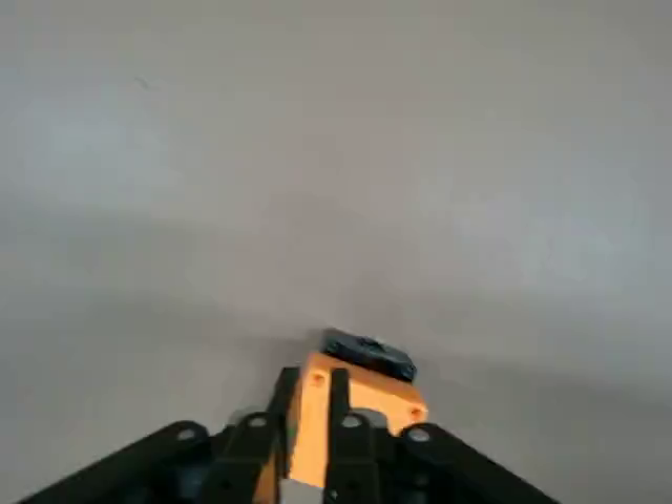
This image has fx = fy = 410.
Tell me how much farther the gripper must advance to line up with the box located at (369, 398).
0.09 m
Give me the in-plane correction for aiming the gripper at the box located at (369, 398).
0.03 m right, 0.05 m down
